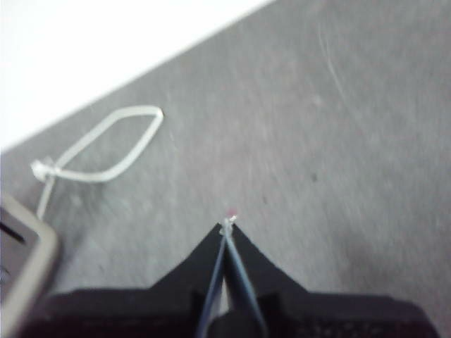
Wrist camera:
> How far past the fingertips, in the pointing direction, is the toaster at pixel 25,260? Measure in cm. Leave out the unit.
16.3
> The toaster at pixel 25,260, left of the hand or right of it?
left
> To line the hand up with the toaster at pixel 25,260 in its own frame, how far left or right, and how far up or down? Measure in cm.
left: 21.6 / down: 13.9
